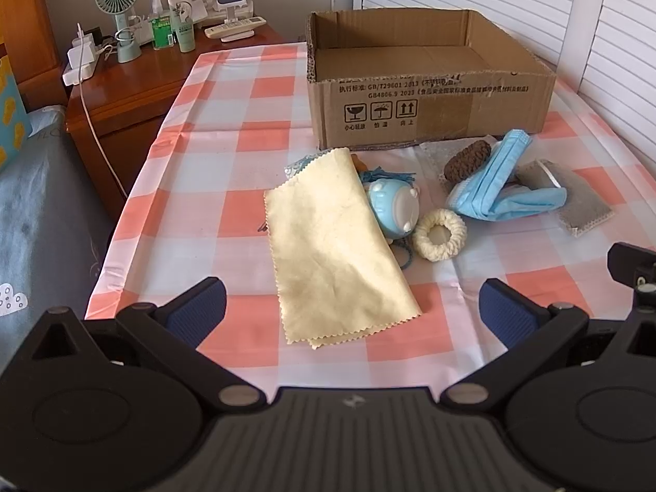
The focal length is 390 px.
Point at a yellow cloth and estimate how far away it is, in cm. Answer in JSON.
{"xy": [341, 287], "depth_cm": 26.8}
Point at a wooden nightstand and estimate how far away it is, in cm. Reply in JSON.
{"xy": [130, 99], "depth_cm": 60.7}
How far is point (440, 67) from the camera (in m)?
0.51
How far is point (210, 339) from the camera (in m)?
0.23
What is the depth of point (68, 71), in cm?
65.0
